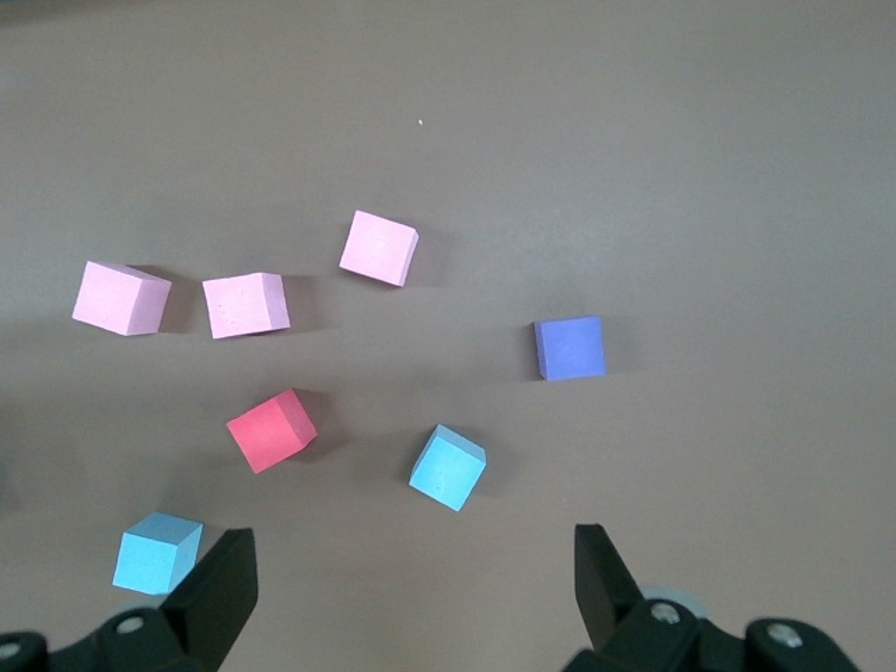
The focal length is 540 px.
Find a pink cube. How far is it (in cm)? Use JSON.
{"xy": [275, 430], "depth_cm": 56.0}
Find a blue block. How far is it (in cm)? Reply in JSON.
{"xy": [450, 468], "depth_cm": 55.9}
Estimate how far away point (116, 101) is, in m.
0.60
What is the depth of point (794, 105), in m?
0.58
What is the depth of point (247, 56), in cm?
59.3
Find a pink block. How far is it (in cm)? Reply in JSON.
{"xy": [122, 300], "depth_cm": 55.4}
